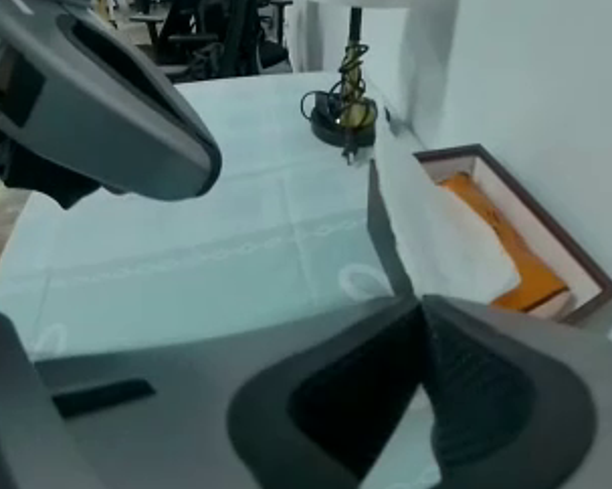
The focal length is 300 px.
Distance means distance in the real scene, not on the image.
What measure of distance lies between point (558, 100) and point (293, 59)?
6.616 ft

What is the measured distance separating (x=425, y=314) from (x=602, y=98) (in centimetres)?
20.5

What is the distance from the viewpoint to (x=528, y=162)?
0.227 m

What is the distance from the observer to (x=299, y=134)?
469 mm

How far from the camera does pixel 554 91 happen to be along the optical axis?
17.0cm

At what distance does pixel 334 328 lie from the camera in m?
0.098

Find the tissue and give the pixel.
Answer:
(429, 219)

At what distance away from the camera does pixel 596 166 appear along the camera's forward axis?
0.509 ft

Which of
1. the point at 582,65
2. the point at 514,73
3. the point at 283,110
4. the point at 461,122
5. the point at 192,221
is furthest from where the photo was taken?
the point at 283,110

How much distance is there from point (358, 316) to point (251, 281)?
222 mm

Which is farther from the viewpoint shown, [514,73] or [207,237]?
[207,237]

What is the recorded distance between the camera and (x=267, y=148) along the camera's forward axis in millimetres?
450

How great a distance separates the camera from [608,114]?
129 millimetres

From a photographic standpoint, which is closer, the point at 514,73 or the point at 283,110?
the point at 514,73

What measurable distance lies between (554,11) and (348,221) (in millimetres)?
300

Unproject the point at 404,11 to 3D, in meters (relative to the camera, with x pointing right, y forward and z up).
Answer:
(0.135, 0.373, 0.366)

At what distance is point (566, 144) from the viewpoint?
17.7 centimetres

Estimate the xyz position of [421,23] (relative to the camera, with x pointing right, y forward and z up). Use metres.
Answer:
(0.148, 0.339, 0.314)

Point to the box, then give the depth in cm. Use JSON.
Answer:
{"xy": [540, 245], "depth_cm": 20.3}
